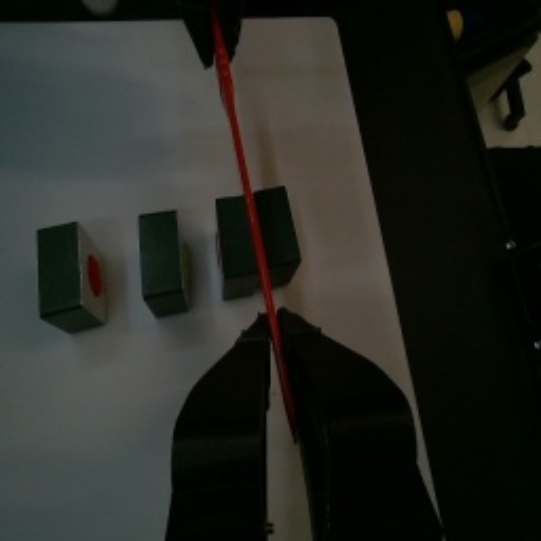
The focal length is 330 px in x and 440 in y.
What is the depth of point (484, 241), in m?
0.232
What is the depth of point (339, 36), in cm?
26.0
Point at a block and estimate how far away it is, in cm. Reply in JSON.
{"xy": [70, 267], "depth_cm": 16.3}
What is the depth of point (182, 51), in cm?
24.0
